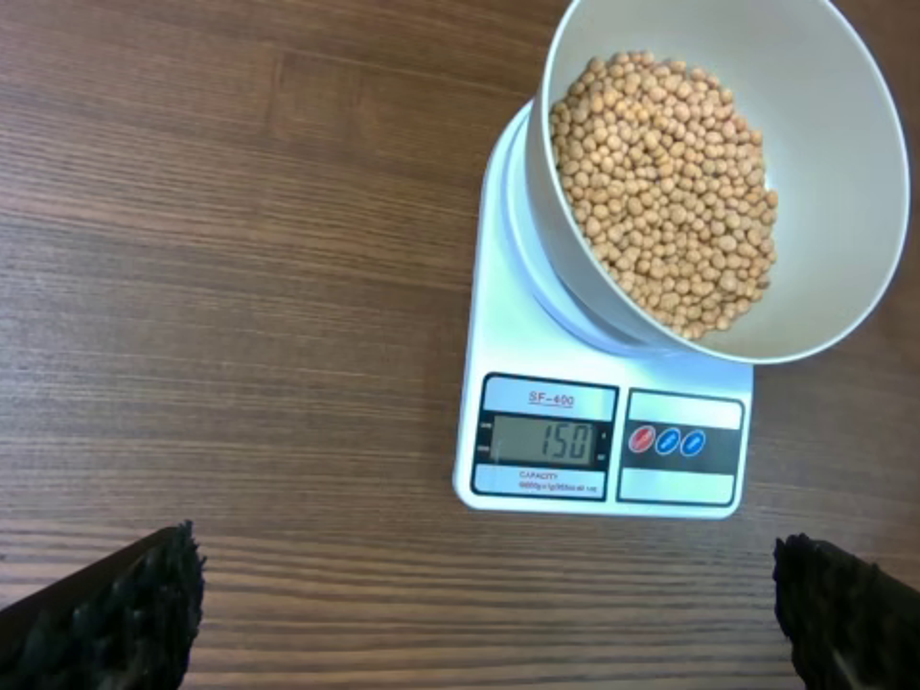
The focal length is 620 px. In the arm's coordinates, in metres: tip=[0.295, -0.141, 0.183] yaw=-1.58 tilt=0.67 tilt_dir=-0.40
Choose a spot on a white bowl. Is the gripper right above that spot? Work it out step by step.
White bowl: pixel (840, 156)
Spot straight below the gripper: (375, 483)
Offset right in the image: about 0.195 m
Offset up in the image: about 0.149 m
Image right, in the arm's axes = (cos(yaw), sin(yaw)) = (cos(-1.58), sin(-1.58)) = (-0.009, -1.000)
Image up, in the arm's axes = (-sin(yaw), cos(yaw)) = (1.000, -0.009)
Move = offset right * image right + offset up * image up = 0.195 * (-0.009, -1.000) + 0.149 * (1.000, -0.009) = (0.147, -0.196) m
Goal = tip + move = (0.295, -0.141) + (0.147, -0.196) = (0.442, -0.337) m
Distance to move = sqrt(0.147^2 + (-0.196)^2) = 0.245 m
Lined up (within 0.02 m)? 0.245 >= 0.02, so no
